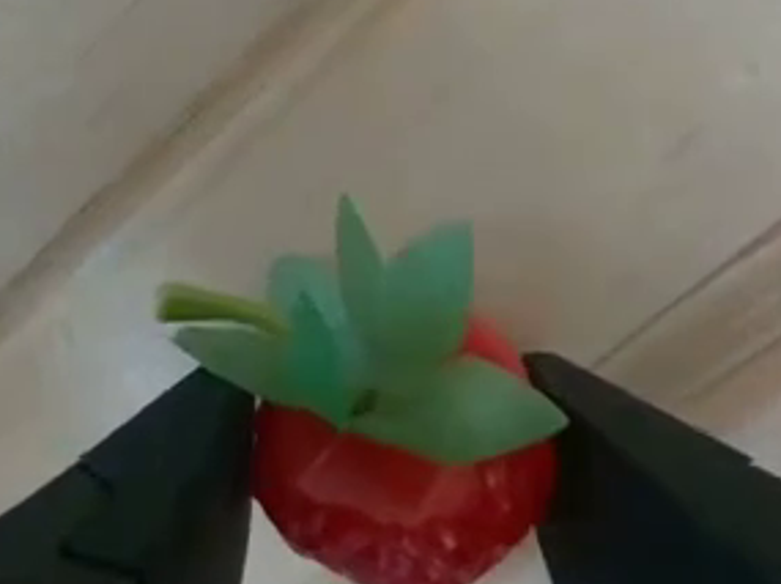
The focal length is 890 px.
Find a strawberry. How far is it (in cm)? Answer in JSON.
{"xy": [395, 472], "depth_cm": 8.4}
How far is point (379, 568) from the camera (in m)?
0.086
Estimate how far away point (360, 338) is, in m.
0.088
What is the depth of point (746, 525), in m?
0.064
